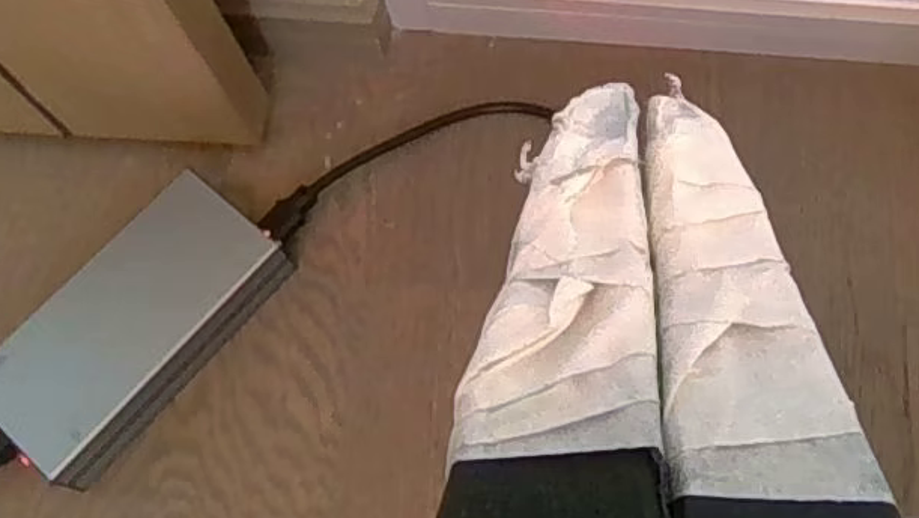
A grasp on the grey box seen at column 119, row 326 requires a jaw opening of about 11 centimeters.
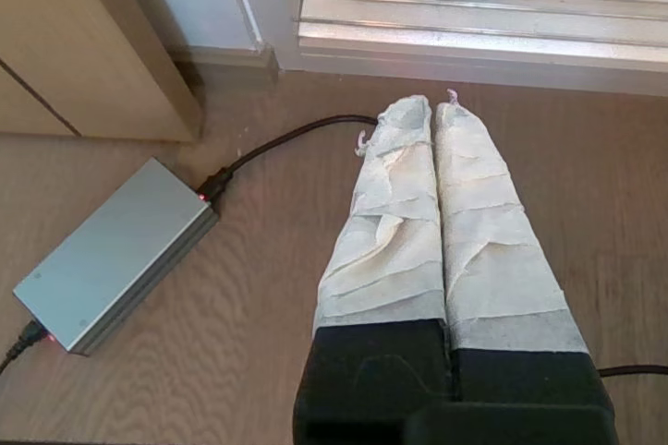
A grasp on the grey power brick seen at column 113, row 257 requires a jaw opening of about 11 centimeters.
